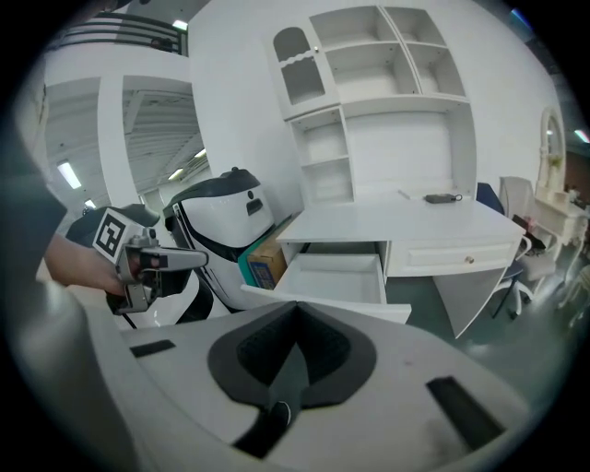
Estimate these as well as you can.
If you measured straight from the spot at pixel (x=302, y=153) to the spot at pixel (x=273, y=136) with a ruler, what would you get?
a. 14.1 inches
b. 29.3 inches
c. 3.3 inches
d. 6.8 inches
a. 14.1 inches
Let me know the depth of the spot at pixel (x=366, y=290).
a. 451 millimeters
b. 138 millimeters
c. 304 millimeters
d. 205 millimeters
a. 451 millimeters
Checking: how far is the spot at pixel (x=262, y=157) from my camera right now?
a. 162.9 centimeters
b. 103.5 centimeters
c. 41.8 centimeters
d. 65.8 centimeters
b. 103.5 centimeters
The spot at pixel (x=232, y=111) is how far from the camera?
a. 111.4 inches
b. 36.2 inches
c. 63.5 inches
b. 36.2 inches
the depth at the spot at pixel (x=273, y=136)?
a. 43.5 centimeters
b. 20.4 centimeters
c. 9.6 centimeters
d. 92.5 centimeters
d. 92.5 centimeters
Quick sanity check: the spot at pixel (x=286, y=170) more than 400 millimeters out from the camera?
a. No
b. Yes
b. Yes
